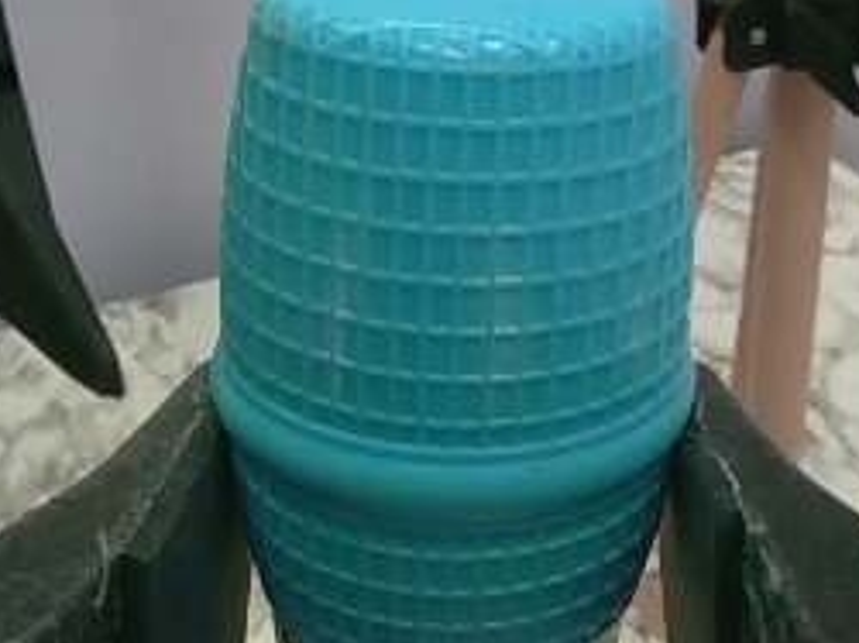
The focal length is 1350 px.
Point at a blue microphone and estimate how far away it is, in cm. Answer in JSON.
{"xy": [458, 383], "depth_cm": 10.5}
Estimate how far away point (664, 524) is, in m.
0.13
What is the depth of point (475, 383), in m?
0.10
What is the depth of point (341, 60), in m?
0.10
